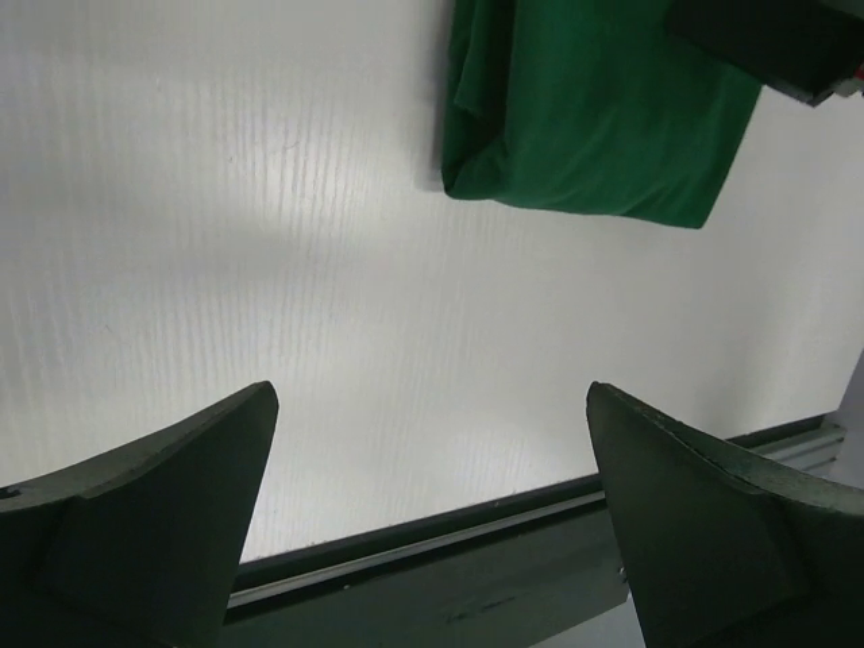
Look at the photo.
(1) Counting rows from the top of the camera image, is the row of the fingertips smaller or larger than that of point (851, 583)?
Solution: Smaller
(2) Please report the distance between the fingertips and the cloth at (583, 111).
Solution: Roughly 161 millimetres
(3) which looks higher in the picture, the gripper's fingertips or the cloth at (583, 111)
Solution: The cloth at (583, 111)
